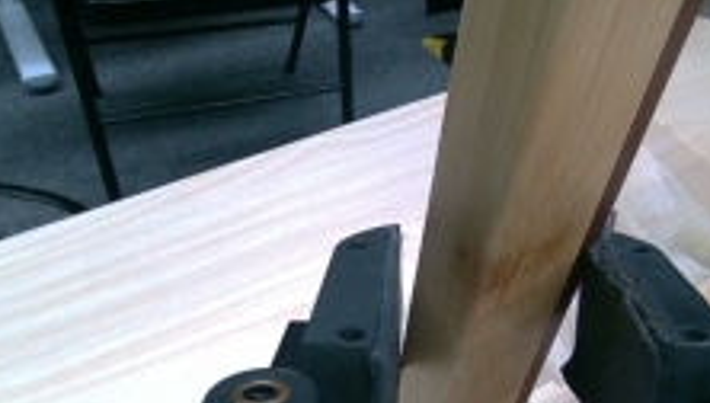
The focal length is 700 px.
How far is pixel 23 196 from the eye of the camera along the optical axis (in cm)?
132.4

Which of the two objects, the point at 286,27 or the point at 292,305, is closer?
the point at 292,305

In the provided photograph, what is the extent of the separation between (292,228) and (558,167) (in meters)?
0.291

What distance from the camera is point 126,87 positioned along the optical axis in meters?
1.581

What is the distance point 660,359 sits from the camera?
0.240ft

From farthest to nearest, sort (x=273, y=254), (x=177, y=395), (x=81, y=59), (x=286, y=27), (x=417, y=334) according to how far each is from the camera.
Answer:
(x=286, y=27), (x=81, y=59), (x=273, y=254), (x=177, y=395), (x=417, y=334)

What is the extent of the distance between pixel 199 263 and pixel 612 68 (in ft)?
0.960

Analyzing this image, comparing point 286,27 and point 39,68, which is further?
point 286,27

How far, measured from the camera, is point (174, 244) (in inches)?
14.02

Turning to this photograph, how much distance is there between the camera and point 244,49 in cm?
171.3

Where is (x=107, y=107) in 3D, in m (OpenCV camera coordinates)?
(-0.508, -0.192, 1.526)

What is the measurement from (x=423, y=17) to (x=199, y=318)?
5.401 feet

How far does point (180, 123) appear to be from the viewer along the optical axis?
1.489 metres

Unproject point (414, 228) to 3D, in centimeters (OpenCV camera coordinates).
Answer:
(3.2, 1.5, 37.0)

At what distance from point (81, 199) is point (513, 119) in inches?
52.78

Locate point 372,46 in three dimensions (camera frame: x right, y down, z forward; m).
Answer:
(0.049, -0.375, 1.731)

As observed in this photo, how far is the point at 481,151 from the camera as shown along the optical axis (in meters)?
0.084

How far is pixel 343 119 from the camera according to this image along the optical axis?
4.639 feet

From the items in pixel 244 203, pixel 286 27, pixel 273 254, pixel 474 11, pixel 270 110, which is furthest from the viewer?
pixel 286 27

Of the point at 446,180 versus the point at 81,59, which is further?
the point at 81,59

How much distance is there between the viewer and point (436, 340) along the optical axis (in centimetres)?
10.8

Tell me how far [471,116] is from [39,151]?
1471 millimetres

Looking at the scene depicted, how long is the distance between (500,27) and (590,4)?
0.010 m
